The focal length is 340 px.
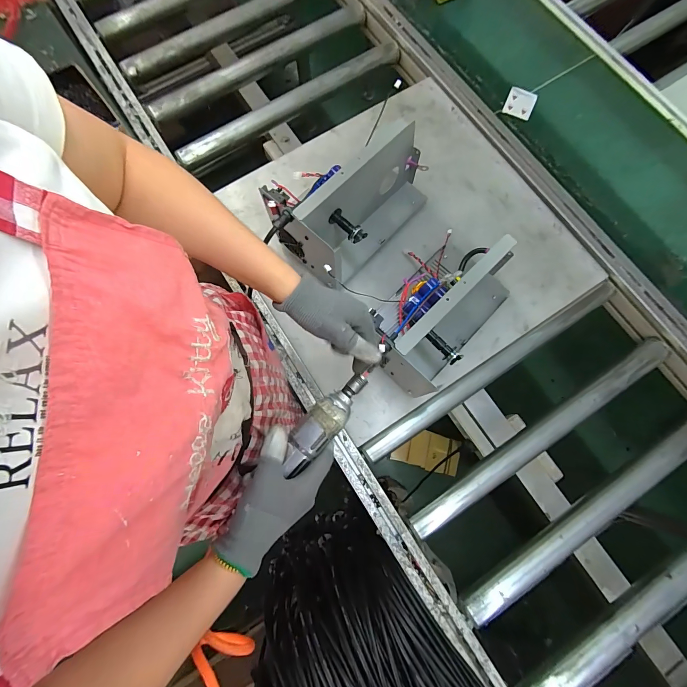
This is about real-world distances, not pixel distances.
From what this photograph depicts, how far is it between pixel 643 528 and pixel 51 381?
151.0 centimetres

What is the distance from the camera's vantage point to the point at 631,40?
809 mm

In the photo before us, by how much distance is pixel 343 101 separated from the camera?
0.898m

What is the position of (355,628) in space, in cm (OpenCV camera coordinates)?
(1.9, 44.2, 51.9)

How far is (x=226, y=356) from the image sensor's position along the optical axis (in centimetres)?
26.5

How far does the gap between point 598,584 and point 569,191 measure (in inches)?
32.55

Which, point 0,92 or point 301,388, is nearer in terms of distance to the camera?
point 0,92

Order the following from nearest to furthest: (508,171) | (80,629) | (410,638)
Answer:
(80,629) < (410,638) < (508,171)

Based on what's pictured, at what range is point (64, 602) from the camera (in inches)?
6.54

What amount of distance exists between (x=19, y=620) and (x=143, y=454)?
0.263 ft

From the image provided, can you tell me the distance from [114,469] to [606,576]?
38.14 inches

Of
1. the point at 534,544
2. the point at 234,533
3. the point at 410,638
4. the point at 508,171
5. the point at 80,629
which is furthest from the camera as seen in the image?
the point at 508,171

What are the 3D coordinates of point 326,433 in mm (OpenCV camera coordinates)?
(-18, 99, 369)

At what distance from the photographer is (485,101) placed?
2.439 feet

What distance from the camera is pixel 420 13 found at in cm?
79.0

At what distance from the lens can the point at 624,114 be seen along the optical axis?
2.427ft

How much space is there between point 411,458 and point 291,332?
0.817 metres

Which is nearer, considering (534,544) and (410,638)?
(410,638)

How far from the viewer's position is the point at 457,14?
0.797 m

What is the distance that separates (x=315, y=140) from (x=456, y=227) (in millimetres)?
361

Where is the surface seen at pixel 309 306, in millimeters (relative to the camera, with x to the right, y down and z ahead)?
(-35, -39, 351)

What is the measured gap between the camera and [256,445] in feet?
1.350

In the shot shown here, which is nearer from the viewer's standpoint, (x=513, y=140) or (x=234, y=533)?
(x=234, y=533)
